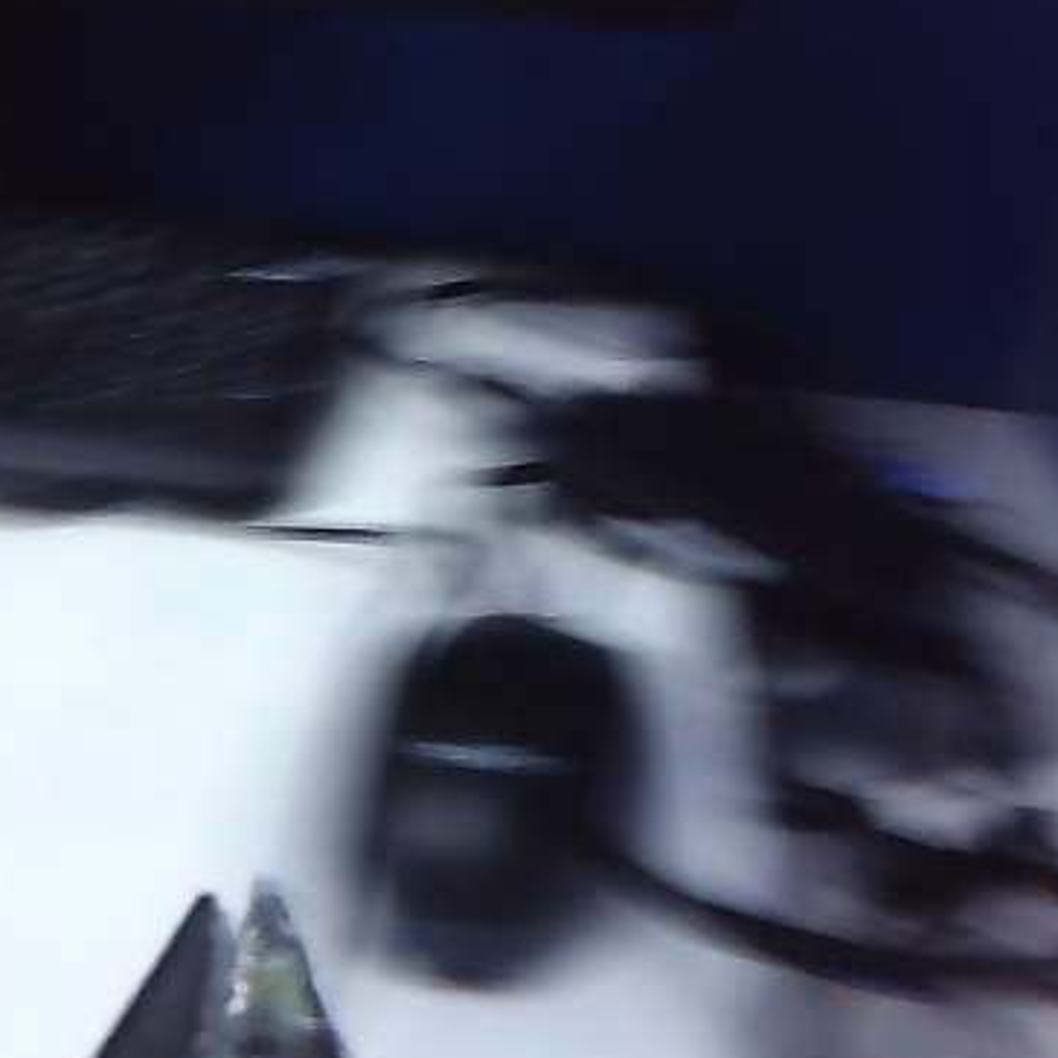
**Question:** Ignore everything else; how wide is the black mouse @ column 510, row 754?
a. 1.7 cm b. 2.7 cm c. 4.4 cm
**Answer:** c

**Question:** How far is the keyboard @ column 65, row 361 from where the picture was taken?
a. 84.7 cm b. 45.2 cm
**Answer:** b

